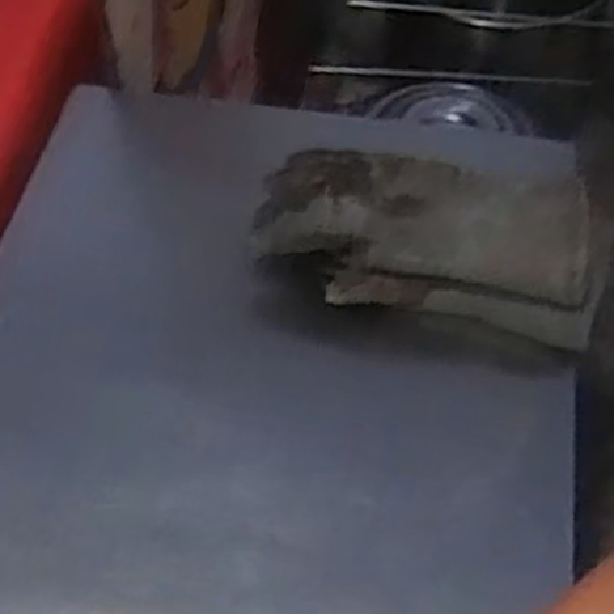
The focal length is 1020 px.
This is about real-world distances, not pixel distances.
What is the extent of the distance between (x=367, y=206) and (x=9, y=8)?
64.9 cm

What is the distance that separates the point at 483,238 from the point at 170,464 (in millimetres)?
370

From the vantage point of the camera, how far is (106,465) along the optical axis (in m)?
0.904

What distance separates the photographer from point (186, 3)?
4.900 feet

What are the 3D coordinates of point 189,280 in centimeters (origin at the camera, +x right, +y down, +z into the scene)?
(-12.0, -2.6, 104.5)

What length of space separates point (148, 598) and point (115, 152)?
1.889ft

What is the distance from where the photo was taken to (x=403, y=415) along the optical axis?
0.961 meters

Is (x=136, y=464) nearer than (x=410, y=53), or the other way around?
(x=136, y=464)

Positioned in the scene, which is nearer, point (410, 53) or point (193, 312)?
point (193, 312)

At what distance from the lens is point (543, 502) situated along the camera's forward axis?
88.5 centimetres

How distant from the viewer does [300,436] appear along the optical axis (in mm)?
943

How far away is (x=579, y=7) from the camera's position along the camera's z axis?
1965mm

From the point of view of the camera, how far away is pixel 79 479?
2.947ft

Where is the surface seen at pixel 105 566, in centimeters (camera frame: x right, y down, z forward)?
(-16.8, 21.7, 85.3)

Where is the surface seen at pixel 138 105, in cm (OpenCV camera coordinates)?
(-20.9, -25.0, 128.4)

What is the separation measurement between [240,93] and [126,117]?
485 millimetres

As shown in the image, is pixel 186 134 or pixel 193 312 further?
pixel 186 134

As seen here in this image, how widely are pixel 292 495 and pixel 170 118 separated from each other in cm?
56.4

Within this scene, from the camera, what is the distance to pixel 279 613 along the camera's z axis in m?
0.827

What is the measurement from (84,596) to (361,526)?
0.239 metres

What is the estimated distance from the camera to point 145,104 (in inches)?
50.84

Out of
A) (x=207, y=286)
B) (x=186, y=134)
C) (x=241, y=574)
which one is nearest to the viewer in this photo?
(x=241, y=574)

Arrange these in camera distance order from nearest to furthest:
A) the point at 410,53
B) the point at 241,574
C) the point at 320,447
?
the point at 241,574 < the point at 320,447 < the point at 410,53
